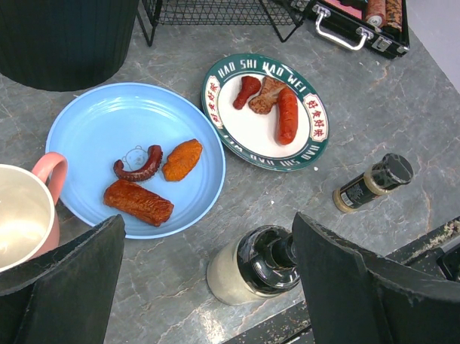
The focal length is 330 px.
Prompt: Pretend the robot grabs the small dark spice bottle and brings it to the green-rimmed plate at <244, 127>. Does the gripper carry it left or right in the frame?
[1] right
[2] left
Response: 2

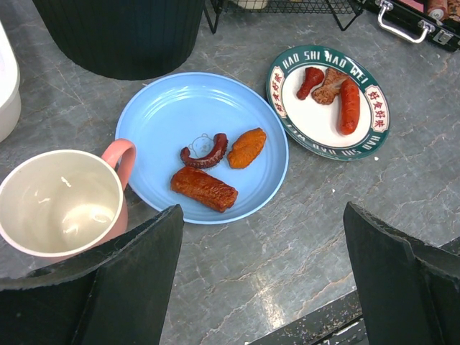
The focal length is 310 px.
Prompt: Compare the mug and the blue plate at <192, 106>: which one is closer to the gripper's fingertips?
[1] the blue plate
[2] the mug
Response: 2

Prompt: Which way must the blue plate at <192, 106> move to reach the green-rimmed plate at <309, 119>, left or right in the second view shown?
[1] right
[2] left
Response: 1

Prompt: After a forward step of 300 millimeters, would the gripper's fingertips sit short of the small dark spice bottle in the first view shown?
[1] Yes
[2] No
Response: 2

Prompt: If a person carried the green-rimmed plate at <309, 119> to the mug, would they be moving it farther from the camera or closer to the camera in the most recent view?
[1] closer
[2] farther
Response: 1

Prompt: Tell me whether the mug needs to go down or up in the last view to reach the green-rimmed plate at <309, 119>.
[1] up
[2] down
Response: 1

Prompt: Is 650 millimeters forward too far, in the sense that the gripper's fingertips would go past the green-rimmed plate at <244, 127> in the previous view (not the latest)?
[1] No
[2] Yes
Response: 2

